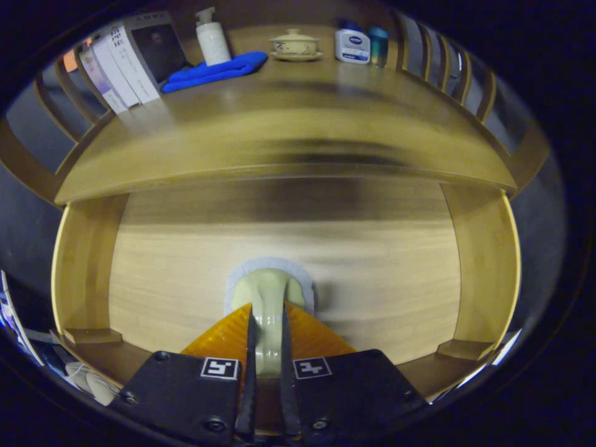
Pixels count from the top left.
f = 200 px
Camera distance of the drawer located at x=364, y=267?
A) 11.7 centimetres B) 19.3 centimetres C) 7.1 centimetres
B

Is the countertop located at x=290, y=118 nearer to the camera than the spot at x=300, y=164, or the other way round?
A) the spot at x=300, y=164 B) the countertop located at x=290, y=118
A

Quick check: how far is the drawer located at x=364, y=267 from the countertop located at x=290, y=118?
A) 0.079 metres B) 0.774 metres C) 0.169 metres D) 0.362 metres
C

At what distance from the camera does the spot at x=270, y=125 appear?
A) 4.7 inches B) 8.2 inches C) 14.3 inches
A

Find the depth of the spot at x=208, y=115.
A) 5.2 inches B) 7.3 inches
A

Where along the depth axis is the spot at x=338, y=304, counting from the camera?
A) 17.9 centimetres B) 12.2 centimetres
A

